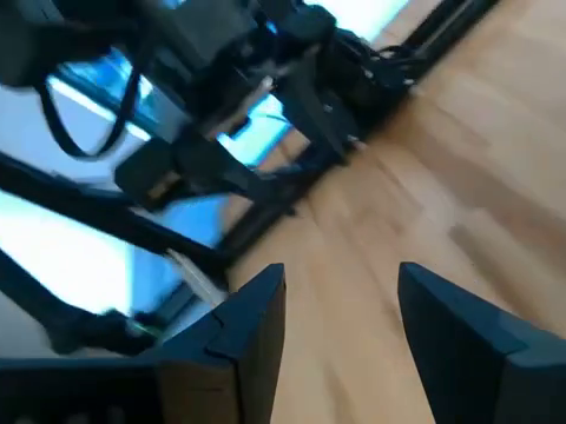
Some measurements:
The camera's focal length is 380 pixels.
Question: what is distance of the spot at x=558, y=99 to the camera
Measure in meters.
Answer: 0.366m

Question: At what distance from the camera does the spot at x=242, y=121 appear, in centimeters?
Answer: 26.9cm

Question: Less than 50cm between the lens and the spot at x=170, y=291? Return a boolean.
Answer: False

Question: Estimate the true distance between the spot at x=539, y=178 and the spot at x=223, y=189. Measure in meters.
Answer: 0.296m

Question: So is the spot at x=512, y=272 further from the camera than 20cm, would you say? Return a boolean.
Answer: True

